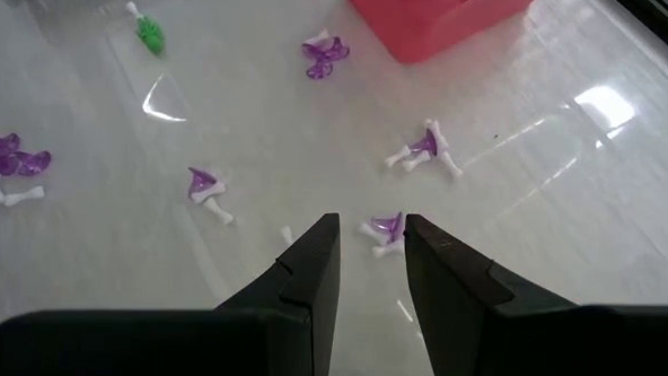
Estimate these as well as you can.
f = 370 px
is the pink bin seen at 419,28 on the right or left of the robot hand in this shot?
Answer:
Right.
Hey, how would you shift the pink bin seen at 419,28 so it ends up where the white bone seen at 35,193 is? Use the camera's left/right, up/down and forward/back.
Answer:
0.287 m to the left, 0.126 m down, 0.010 m back.
